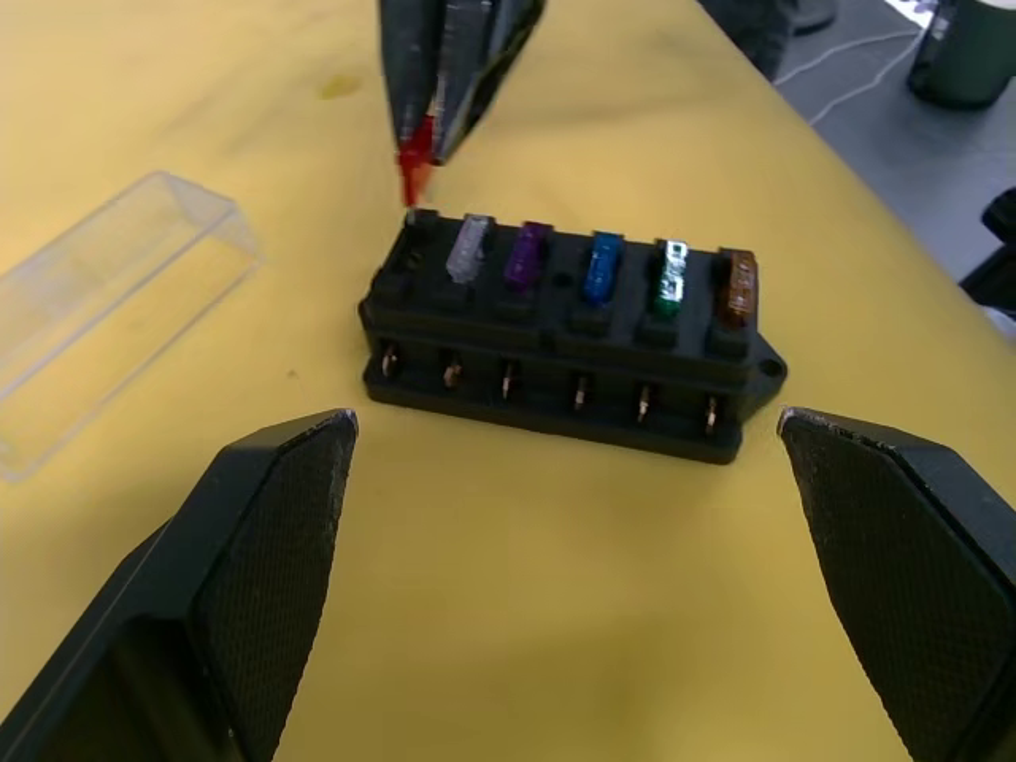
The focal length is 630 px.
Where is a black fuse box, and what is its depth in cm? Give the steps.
Pixel: (545, 361)
Edge pixels: (369, 293), (787, 367)
Size in pixels = √((787 − 369)² + (367 − 293)²) = 424 px
Physical size ≈ 11.1 cm
Depth = focal length × physical size / size in pixels = 630 × 11.1 / 424 = 16.5 cm
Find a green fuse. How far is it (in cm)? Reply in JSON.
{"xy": [669, 297], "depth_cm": 14.4}
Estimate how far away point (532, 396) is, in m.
0.162
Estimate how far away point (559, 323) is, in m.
0.149
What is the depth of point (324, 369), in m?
0.181
